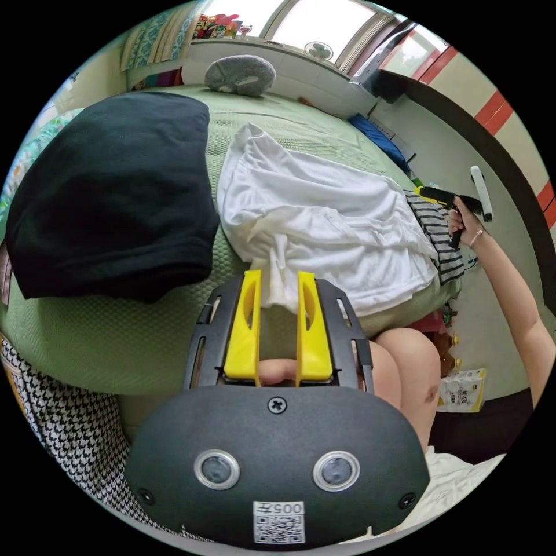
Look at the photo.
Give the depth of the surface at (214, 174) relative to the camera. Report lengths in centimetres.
21.2 centimeters
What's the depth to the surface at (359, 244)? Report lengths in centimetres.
24.2 centimeters
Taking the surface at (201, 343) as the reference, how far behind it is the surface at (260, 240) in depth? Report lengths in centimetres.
10.7 centimeters
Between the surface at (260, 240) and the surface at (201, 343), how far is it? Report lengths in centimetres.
13.4 centimeters
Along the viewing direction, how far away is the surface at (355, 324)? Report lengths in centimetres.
8.2 centimeters
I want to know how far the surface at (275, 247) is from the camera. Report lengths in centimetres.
18.0 centimeters
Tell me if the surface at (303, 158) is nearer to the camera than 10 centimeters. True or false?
false
